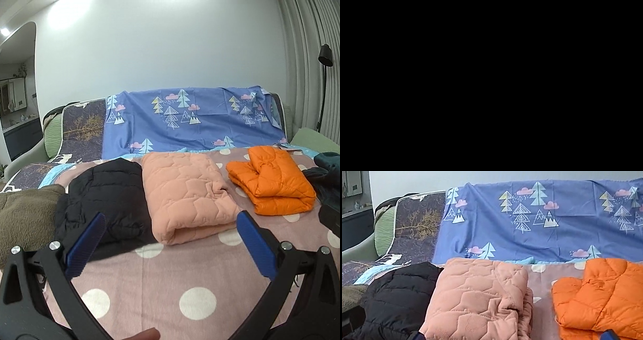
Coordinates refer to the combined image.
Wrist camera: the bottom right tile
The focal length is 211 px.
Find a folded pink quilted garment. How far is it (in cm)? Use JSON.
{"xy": [480, 310], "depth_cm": 38.4}
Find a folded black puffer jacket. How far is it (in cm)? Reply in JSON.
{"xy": [395, 303], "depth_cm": 42.5}
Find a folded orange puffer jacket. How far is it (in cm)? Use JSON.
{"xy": [613, 303], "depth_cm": 35.8}
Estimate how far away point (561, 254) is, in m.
1.119
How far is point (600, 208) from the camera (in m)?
1.106
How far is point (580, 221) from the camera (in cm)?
112.9
